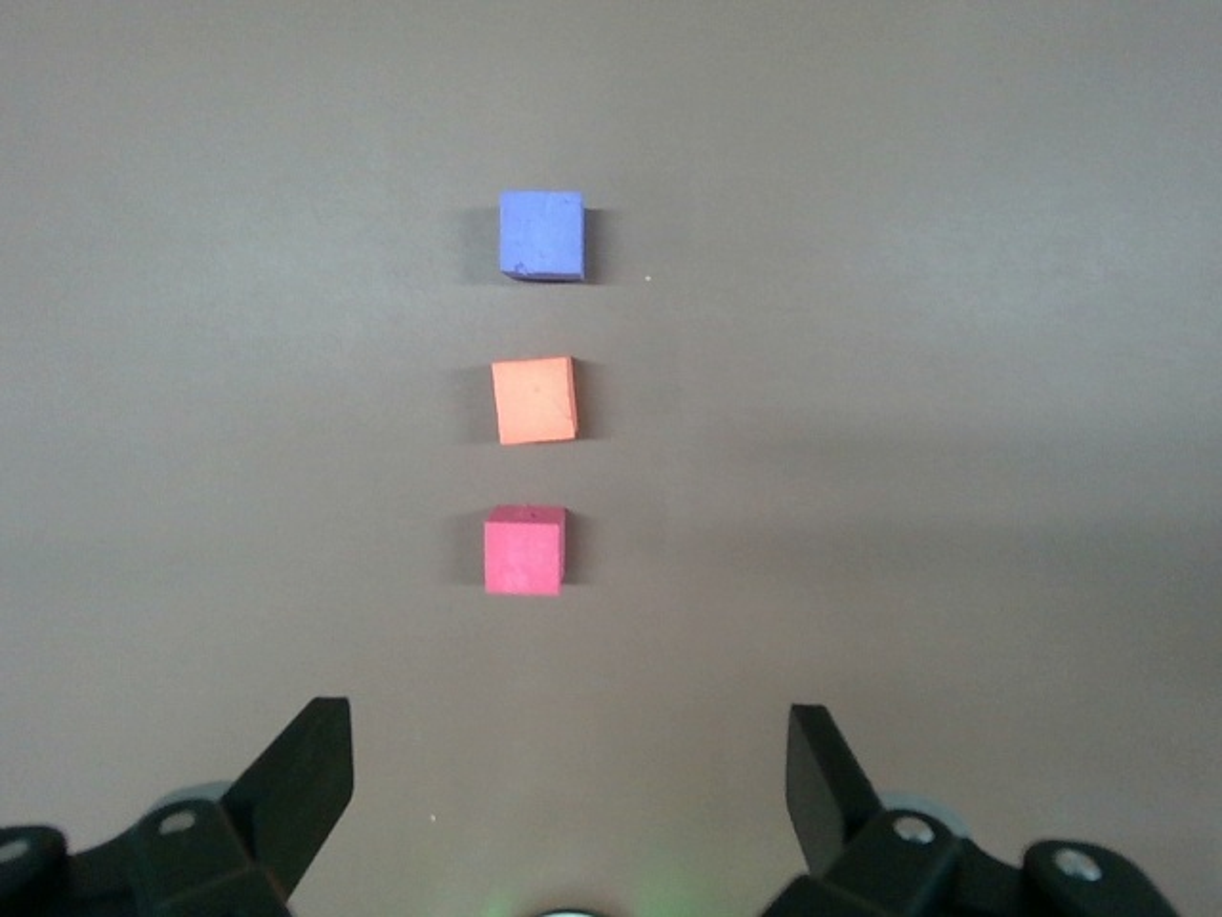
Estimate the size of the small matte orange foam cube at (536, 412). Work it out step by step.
Real span ≈ 6.3 cm
Edges: (531, 360), (539, 442)
Span in the image = √((539 - 531)² + (442 - 360)²) = 82 px
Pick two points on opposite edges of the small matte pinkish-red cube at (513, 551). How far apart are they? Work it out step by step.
Real span ≈ 6.3 cm
Edges: (485, 551), (564, 551)
Span in the image = 564 - 485 = 79 px
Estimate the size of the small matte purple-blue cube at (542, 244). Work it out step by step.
Real span ≈ 6.4 cm
Edges: (542, 191), (542, 279)
Span in the image = 279 - 191 = 88 px
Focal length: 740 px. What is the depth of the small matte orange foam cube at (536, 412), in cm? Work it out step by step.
Distance from the camera = focal length · real span / span in the image = 740 · 6.3 / 82 = 56.9 cm
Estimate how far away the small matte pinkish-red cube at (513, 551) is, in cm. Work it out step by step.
Distance from the camera = focal length · real span / span in the image = 740 · 6.3 / 79 = 59.0 cm
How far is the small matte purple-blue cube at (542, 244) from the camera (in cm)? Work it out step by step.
Distance from the camera = focal length · real span / span in the image = 740 · 6.4 / 88 = 53.8 cm
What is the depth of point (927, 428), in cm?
63.5
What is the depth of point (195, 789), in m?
0.68
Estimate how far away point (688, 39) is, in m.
0.58
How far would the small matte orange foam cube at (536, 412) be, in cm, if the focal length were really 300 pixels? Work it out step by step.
Distance from the camera = focal length · real span / span in the image = 300 · 6.3 / 82 = 23.0 cm
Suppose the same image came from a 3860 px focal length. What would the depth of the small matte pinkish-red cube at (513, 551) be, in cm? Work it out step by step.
Distance from the camera = focal length · real span / span in the image = 3860 · 6.3 / 79 = 307.8 cm
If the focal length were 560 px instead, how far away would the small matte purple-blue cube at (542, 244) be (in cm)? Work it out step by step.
Distance from the camera = focal length · real span / span in the image = 560 · 6.4 / 88 = 40.7 cm
